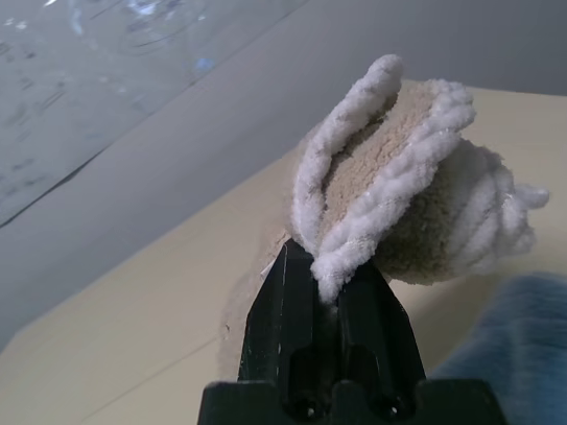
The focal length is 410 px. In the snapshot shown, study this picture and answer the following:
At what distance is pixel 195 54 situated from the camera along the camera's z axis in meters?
1.123

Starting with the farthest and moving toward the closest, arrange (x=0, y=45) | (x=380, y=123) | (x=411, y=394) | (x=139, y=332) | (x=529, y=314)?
(x=0, y=45) > (x=139, y=332) > (x=529, y=314) > (x=380, y=123) > (x=411, y=394)

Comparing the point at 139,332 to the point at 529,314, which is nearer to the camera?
the point at 529,314

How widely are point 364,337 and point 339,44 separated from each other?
1195 millimetres

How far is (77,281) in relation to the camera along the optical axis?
4.622 ft

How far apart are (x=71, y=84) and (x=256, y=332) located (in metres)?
1.242

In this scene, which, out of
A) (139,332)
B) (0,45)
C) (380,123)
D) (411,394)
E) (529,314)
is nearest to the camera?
(411,394)

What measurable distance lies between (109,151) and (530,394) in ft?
4.066

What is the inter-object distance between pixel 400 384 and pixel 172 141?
123.0 centimetres

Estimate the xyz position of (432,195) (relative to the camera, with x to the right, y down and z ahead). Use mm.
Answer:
(42, -5, 117)

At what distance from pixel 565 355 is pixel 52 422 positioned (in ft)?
2.007

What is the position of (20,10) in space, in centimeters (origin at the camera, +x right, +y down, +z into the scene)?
(-67.3, -51.6, 102.6)

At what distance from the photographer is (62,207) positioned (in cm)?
127.9

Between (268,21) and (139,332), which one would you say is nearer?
(139,332)

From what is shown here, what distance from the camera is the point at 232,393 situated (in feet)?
0.214

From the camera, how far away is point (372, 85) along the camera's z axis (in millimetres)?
114

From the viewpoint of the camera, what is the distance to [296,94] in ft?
3.955

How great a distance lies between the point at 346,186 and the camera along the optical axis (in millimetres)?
109

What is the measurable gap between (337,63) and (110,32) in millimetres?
627

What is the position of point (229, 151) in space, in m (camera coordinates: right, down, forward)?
(-0.166, -0.185, 1.258)

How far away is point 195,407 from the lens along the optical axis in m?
0.391

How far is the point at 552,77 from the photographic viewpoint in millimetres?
1293

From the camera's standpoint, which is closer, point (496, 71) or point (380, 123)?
point (380, 123)
